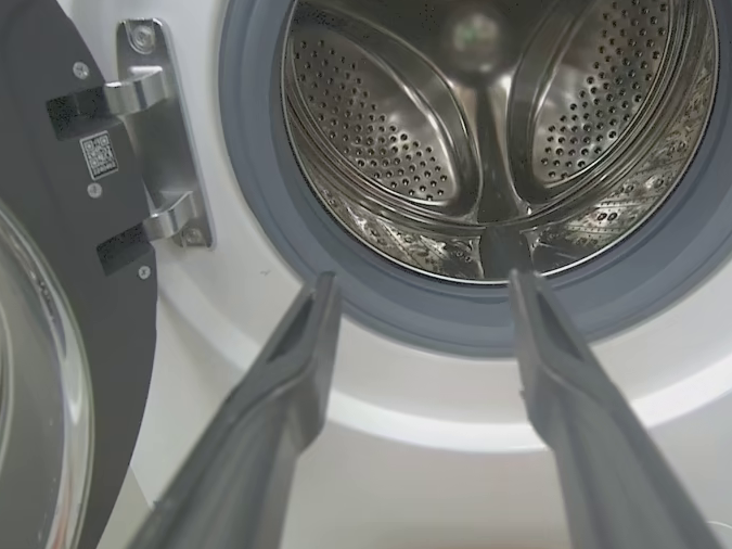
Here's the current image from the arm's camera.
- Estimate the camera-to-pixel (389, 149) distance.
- 72.5 cm.
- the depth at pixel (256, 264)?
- 38.8 cm.
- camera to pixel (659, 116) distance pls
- 62.1 cm.
